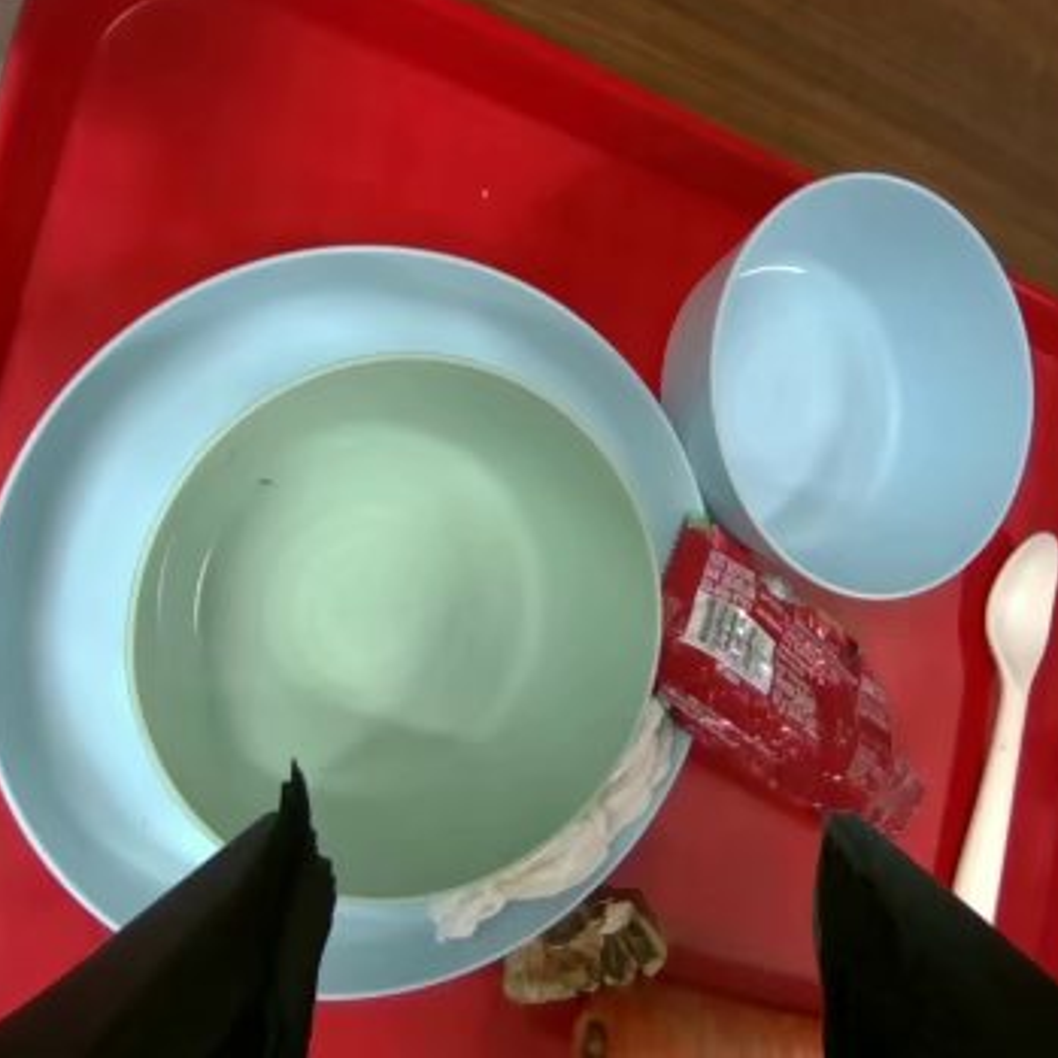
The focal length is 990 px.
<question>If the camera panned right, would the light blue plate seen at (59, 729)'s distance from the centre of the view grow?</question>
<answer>yes</answer>
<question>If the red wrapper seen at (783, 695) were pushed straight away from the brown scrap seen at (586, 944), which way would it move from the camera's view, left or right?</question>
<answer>right</answer>
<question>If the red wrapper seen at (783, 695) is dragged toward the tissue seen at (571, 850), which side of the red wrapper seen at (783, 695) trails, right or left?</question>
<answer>right</answer>
